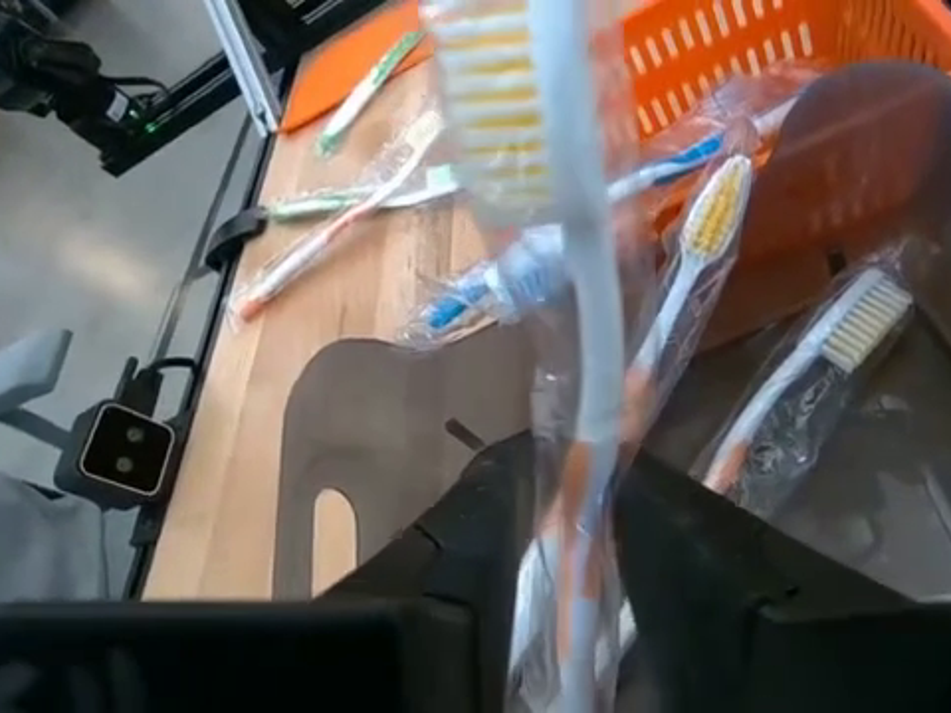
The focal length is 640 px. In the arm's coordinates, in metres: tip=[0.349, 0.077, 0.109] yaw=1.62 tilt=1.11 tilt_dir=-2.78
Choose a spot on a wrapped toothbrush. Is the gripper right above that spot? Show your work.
Wrapped toothbrush: pixel (593, 302)
Where the gripper would land: (735, 622)
Gap right in the image ≈ 0.018 m, ignoring height (the point only appears left of the landing spot because of the viewpoint)
Gap up in the image ≈ 0.011 m
Image right, in the arm's axes = (cos(yaw), sin(yaw)) = (cos(1.62), sin(1.62)) = (-0.049, 0.999)
Image up, in the arm's axes = (-sin(yaw), cos(yaw)) = (-0.999, -0.049)
Move = gap right * image right + gap up * image up = 0.018 * (-0.049, 0.999) + 0.011 * (-0.999, -0.049) = (-0.012, 0.017) m
Goal = tip + move = (0.349, 0.077) + (-0.012, 0.017) = (0.337, 0.094) m
Distance to move = sqrt((-0.012)^2 + 0.017^2) = 0.021 m
Lined up (within 0.02 m)? 0.021 >= 0.02, so no
